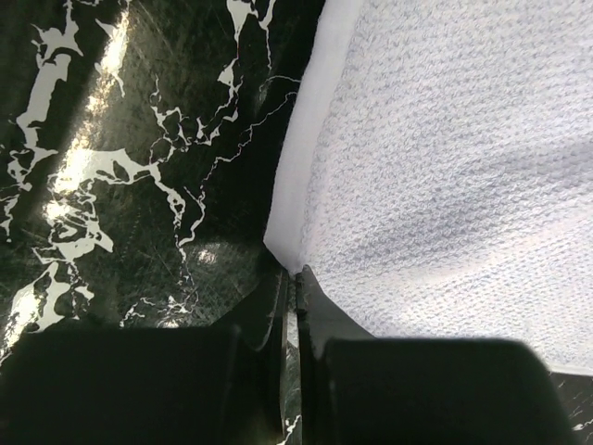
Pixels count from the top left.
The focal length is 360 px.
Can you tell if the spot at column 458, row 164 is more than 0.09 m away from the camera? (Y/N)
Y
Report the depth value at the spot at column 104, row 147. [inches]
5.0 in
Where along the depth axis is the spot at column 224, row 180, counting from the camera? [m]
0.144 m
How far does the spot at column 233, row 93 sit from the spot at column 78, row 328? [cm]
12.2 cm
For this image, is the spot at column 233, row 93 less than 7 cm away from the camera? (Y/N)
N
